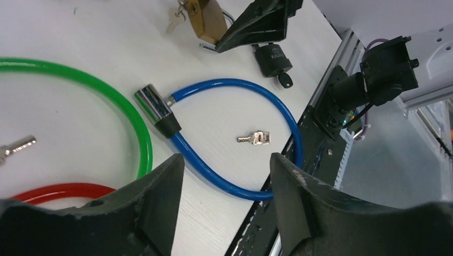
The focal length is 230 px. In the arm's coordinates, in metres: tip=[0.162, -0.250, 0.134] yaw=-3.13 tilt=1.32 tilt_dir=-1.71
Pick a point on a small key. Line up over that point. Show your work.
Small key: pixel (178, 18)
Going straight down, the gripper lands at: (168, 184)
Gap right in the picture: about -0.011 m (as if seen from straight overhead; perspective puts the point's pixel right of the landing spot)
Gap up in the picture: about 0.227 m
Picture right, in the arm's axes = (cos(yaw), sin(yaw)) = (cos(-3.13), sin(-3.13)) = (-1.000, -0.012)
Picture up, in the arm's axes = (-sin(yaw), cos(yaw)) = (0.012, -1.000)
Move = gap right * picture right + gap up * picture up = -0.011 * (-1.000, -0.012) + 0.227 * (0.012, -1.000) = (0.014, -0.227) m
New position = tip + move = (0.162, -0.250) + (0.014, -0.227) = (0.176, -0.477) m
Length of the move = sqrt(0.014^2 + (-0.227)^2) = 0.227 m
Already lined up (within 0.02 m)? 0.227 >= 0.02, so no
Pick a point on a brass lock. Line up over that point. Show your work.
Brass lock: pixel (207, 18)
Going straight down, the gripper lands at: (168, 184)
Gap right in the picture: about 0.000 m
Gap up in the picture: about 0.164 m
Picture right, in the arm's axes = (cos(yaw), sin(yaw)) = (cos(-3.13), sin(-3.13)) = (-1.000, -0.012)
Picture up, in the arm's axes = (-sin(yaw), cos(yaw)) = (0.012, -1.000)
Move = gap right * picture right + gap up * picture up = 0.000 * (-1.000, -0.012) + 0.164 * (0.012, -1.000) = (0.002, -0.164) m
New position = tip + move = (0.162, -0.250) + (0.002, -0.164) = (0.164, -0.414) m
Length of the move = sqrt(0.002^2 + (-0.164)^2) = 0.164 m
Already lined up (within 0.02 m)? 0.164 >= 0.02, so no
